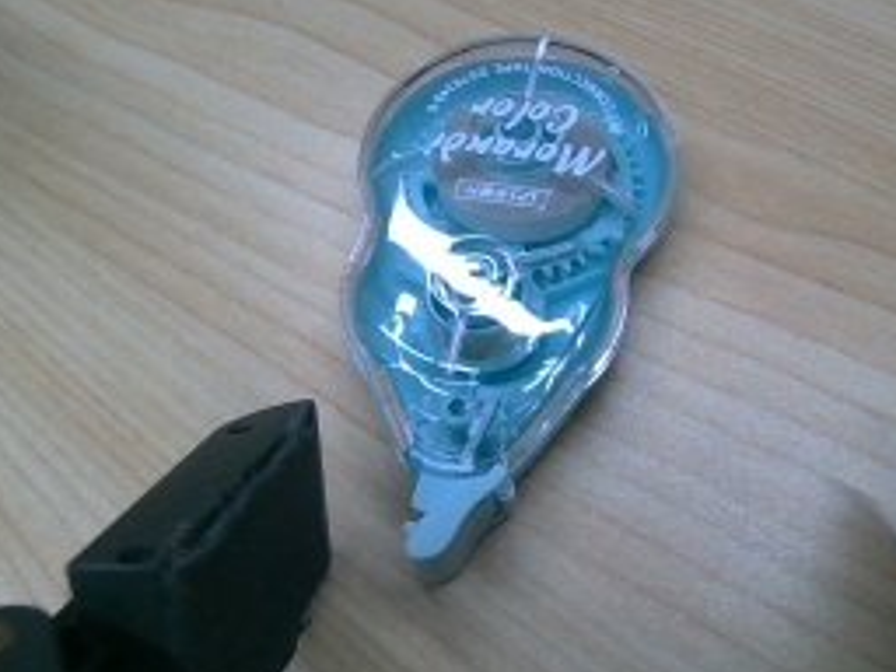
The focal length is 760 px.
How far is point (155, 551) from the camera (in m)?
0.059
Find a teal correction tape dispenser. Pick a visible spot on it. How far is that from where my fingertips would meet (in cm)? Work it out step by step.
Where the fingertips would meet: at (608, 428), depth: about 11.2 cm
Teal correction tape dispenser: at (509, 295), depth: about 11.0 cm
Forward = object depth - fingertip depth = 11.0 - 11.2 = -0.2 cm
Right of the fingertips: about -1.4 cm
Down from the fingertips: about -1.9 cm
Distance = sqrt(forward^2 + right^2 + down^2) = sqrt((-0.2)^2 + (-1.4)^2 + (-1.9)^2) = 2.4 cm
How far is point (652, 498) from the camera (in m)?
0.107
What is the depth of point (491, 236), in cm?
11.3
